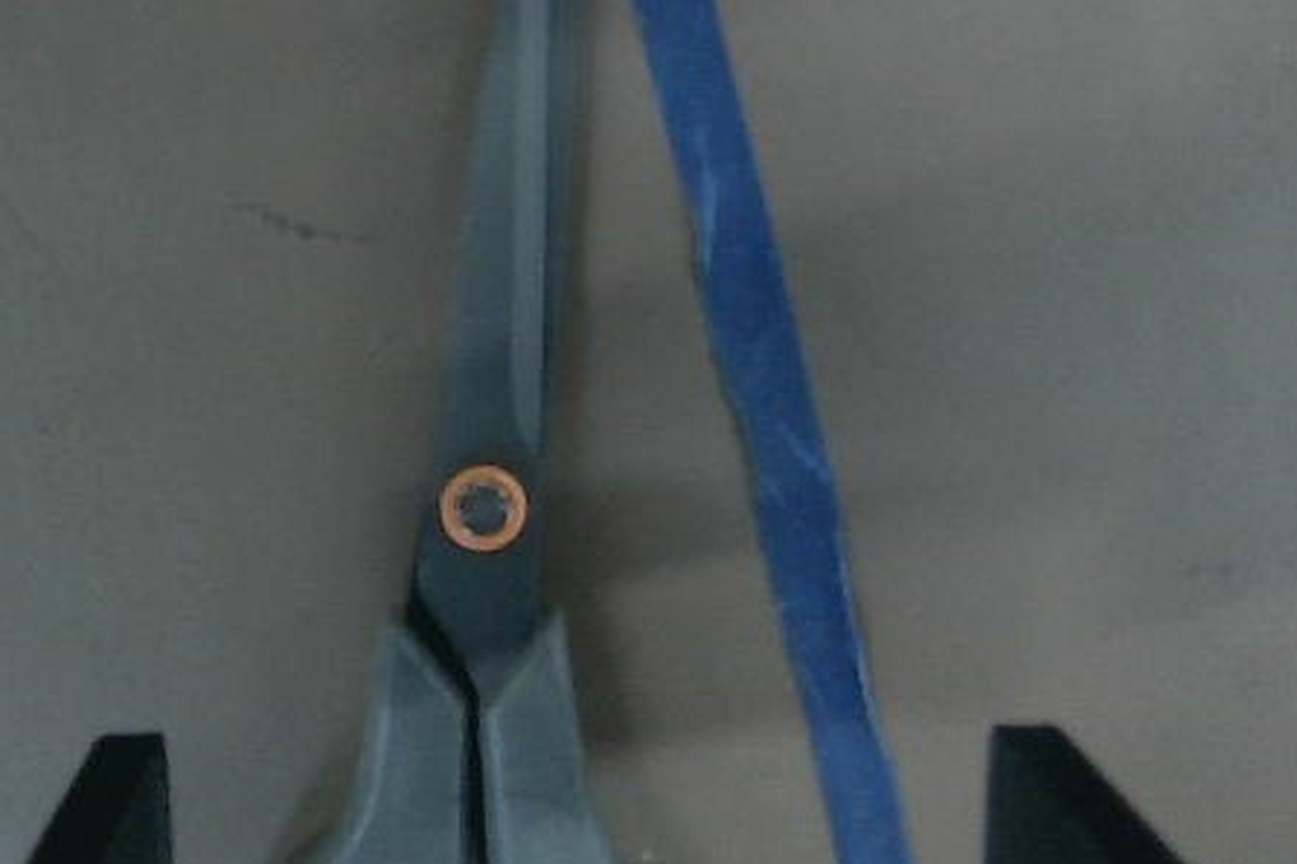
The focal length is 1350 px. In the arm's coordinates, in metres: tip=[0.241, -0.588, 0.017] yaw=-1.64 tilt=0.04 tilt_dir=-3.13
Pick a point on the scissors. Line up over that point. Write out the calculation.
Scissors: at (466, 859)
Going straight down, the gripper lands at: (561, 715)
Gap right in the picture ≈ -0.013 m
Gap up in the picture ≈ -0.020 m
Picture right, in the arm's axes = (cos(yaw), sin(yaw)) = (cos(-1.64), sin(-1.64)) = (-0.069, -0.998)
Picture up, in the arm's axes = (-sin(yaw), cos(yaw)) = (0.998, -0.069)
Move = gap right · picture right + gap up · picture up = -0.013 · (-0.069, -0.998) + (-0.020) · (0.998, -0.069) = (-0.019, 0.014) m
Target = tip + move = (0.241, -0.588) + (-0.019, 0.014) = (0.222, -0.574) m
Length of the move = √((-0.019)² + 0.014²) = 0.024 m
Lined up before moving (within 0.02 m)? 0.024 ≥ 0.02, so no
